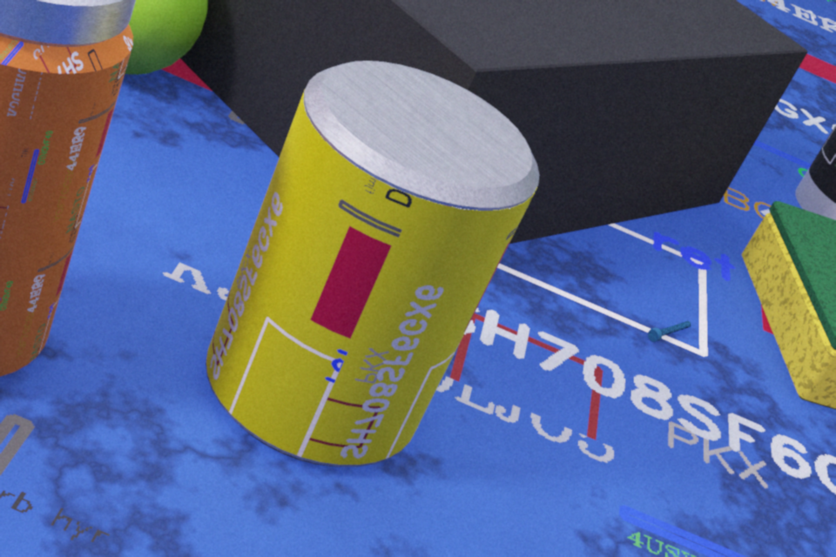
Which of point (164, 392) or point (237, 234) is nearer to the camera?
point (164, 392)

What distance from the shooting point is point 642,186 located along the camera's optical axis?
63.7 centimetres

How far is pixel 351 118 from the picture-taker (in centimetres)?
38.5

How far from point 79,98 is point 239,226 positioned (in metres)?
0.174

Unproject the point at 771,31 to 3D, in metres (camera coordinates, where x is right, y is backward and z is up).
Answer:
(0.170, -0.660, 0.119)

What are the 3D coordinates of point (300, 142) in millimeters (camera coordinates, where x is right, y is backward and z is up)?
(-33, -390, 39)

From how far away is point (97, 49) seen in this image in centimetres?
35.3

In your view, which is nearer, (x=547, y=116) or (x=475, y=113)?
(x=475, y=113)

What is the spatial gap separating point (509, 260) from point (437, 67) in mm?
108

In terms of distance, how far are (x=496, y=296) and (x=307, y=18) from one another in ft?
0.444

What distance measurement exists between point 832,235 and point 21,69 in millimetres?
421

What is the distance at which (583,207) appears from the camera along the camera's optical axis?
61.2 centimetres

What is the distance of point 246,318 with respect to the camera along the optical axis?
16.41 inches

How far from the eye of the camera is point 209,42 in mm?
598

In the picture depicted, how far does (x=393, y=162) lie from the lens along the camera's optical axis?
0.374m

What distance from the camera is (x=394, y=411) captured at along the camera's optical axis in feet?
1.388

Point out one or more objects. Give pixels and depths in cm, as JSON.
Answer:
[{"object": "can", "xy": [367, 261], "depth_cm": 38.6}, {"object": "box", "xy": [551, 69], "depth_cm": 52.3}]
